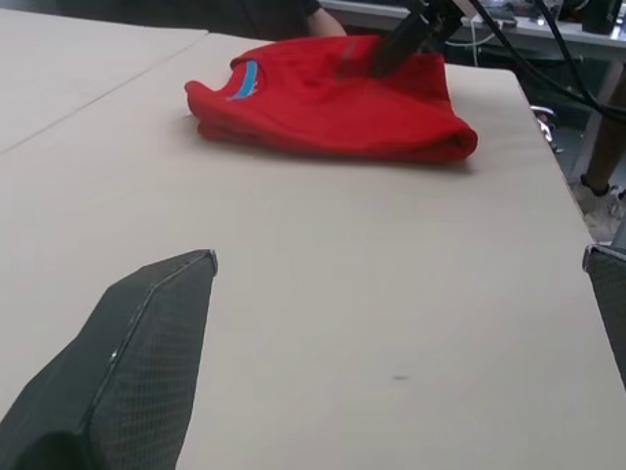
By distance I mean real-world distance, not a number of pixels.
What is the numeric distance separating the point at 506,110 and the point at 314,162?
0.234 metres

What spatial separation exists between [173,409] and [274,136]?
32.1 centimetres

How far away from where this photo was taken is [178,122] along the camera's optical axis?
16.63 inches

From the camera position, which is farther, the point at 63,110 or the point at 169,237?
the point at 63,110

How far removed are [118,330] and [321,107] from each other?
1.311 ft

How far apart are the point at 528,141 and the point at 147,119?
1.012 ft

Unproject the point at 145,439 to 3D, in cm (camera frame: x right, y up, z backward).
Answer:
(-2.1, -2.6, -6.9)

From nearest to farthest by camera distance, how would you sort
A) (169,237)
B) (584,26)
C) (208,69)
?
(169,237) → (208,69) → (584,26)

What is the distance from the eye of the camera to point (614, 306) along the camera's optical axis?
3.50 inches

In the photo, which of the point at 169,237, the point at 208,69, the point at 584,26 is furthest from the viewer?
the point at 584,26

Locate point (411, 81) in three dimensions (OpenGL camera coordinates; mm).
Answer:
(92, 144, -497)

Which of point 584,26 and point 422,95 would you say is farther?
point 584,26

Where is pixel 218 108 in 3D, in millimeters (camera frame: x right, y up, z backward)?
(-69, 92, -394)

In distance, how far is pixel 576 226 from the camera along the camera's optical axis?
1.052 feet

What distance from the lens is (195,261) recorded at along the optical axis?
90 mm

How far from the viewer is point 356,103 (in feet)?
1.495

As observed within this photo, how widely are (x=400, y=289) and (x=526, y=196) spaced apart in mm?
148

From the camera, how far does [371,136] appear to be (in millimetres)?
391

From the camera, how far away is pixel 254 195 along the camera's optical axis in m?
0.327

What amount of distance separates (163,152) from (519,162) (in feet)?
0.855

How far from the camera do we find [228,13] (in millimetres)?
957

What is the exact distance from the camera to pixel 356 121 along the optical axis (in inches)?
16.54

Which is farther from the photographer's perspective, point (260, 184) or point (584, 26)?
point (584, 26)
